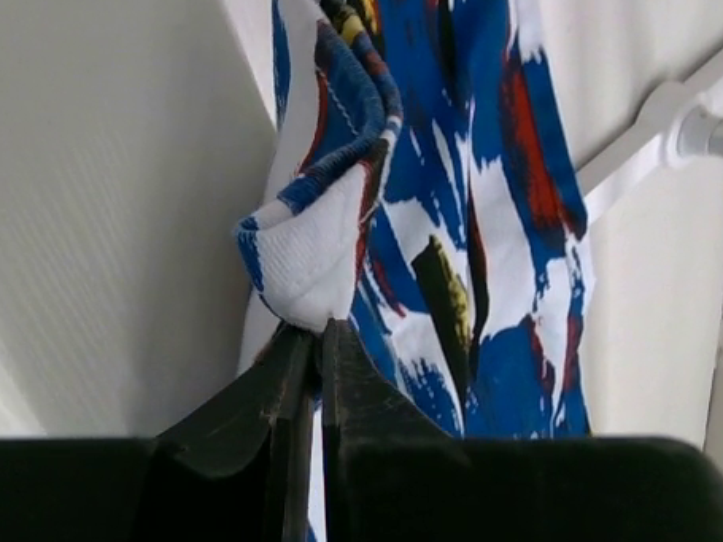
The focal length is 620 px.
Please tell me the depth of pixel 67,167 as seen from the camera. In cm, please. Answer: 22.4 cm
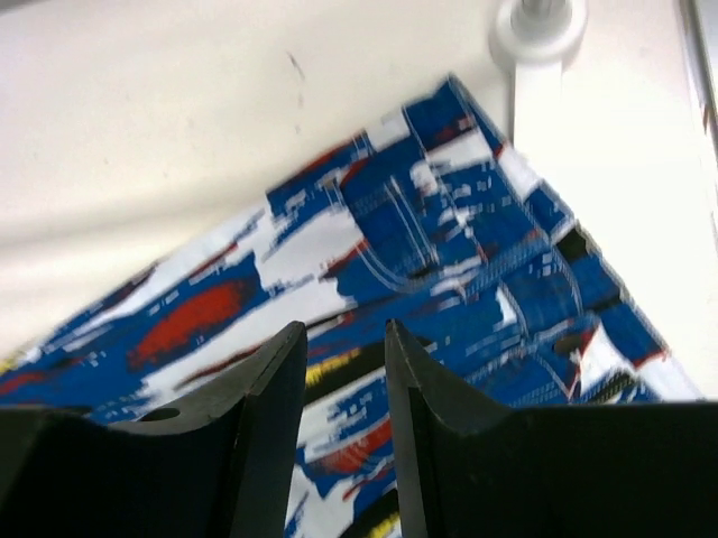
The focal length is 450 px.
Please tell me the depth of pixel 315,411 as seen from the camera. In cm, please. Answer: 29.5 cm
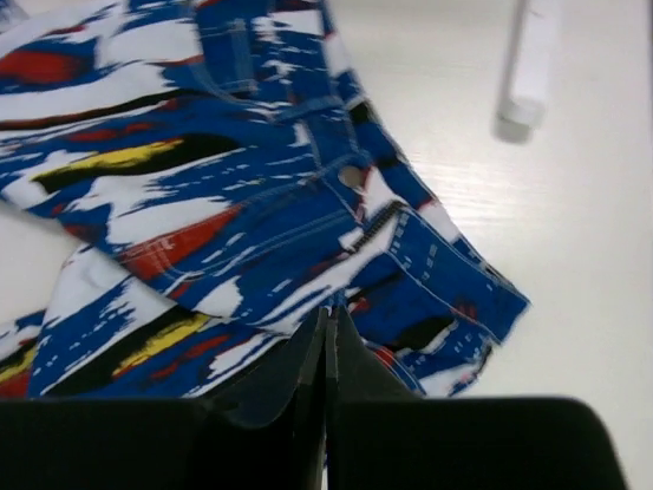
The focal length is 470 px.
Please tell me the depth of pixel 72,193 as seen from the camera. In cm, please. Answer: 34.0 cm
